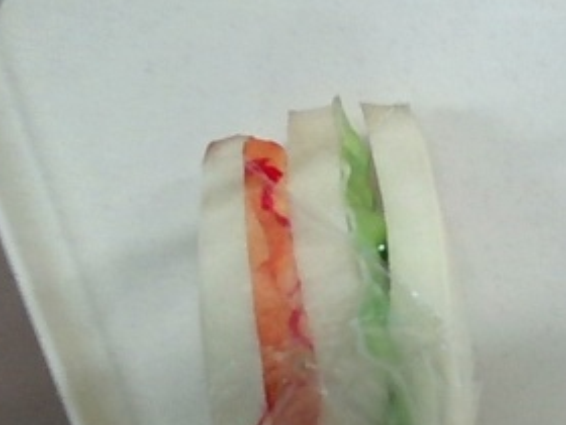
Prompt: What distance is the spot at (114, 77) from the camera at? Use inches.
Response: 8.6 in

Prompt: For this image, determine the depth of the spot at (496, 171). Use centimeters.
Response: 19.4 cm

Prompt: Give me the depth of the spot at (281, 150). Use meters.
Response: 0.161 m

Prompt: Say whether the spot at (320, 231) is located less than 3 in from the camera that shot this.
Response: no

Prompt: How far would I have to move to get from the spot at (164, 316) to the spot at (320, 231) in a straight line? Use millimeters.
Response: 89 mm

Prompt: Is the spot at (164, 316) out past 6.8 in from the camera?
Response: yes

